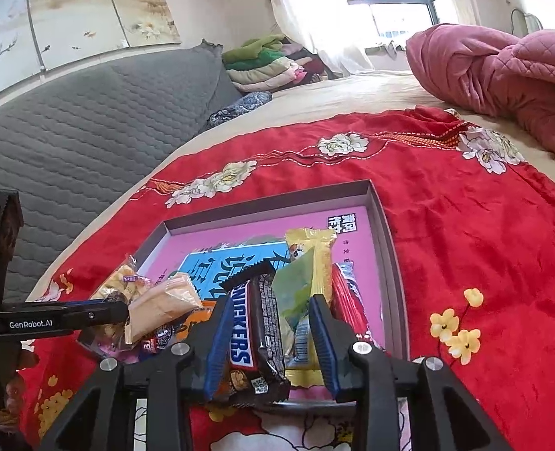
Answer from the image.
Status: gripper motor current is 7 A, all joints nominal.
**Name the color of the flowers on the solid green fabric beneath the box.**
The fabric is red, with white and yellow flowers.

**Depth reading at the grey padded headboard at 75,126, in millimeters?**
582 mm

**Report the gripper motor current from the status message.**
7 A

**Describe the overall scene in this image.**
A robot gripper with two black fingers is positioned over an open box holding several packaged items. The box sits on a bed with red floral fabric on it. Folded textiles, a pink bundle of bedding and a window are visible in the background.

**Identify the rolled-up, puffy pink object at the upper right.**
It is a bundle of pink bedding, such as a quilt or comforter.

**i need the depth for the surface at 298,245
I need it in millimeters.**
182 mm

